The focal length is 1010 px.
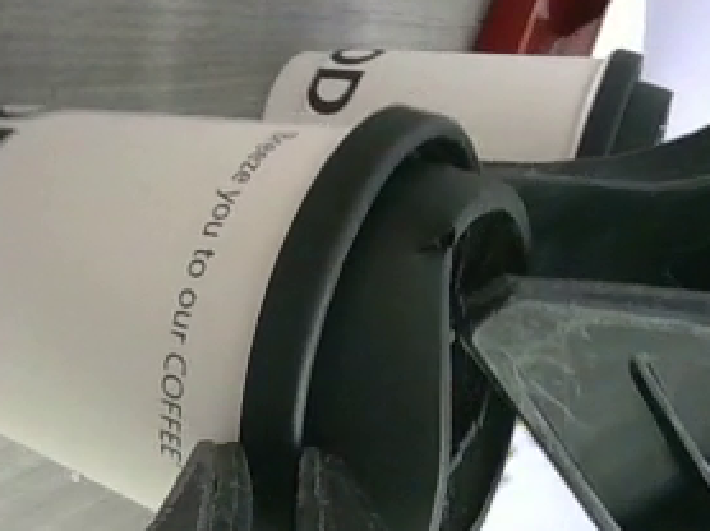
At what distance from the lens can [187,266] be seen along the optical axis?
0.516 ft

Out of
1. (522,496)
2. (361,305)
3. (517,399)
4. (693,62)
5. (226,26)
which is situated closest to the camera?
(361,305)

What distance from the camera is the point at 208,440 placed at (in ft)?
0.482

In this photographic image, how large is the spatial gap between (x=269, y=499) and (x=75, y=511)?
0.165 meters

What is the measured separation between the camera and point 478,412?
188 millimetres

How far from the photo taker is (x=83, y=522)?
0.967 ft

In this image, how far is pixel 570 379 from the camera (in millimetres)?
185

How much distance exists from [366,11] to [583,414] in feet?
0.847

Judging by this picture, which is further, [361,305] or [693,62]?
[693,62]

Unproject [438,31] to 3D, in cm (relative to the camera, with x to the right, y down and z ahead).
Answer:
(3.9, -11.1, 49.2)

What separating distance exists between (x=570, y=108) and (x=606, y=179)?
7.7 cm

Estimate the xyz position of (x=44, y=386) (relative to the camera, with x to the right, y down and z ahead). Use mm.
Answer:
(-54, 21, 170)

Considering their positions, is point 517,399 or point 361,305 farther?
point 517,399

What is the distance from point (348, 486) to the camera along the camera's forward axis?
0.123 metres

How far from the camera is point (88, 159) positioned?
7.05 inches

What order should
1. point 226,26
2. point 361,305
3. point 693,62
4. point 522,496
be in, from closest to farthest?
point 361,305 < point 226,26 < point 693,62 < point 522,496

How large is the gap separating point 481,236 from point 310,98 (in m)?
0.173

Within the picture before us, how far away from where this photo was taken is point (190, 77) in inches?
11.86

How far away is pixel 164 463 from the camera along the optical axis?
0.522 ft

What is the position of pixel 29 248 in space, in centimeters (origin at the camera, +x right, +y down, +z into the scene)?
(-5.6, -0.3, 17.1)

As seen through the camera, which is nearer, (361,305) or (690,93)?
(361,305)

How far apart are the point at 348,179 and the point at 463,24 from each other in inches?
15.36

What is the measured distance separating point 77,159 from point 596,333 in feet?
0.320
